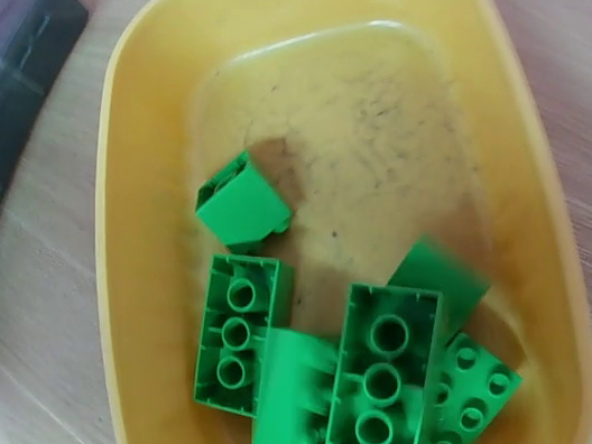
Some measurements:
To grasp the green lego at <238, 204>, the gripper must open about 3.2 centimeters.
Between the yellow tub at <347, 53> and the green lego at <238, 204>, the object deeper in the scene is the yellow tub.
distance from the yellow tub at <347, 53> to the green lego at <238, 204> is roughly 9.9 centimeters
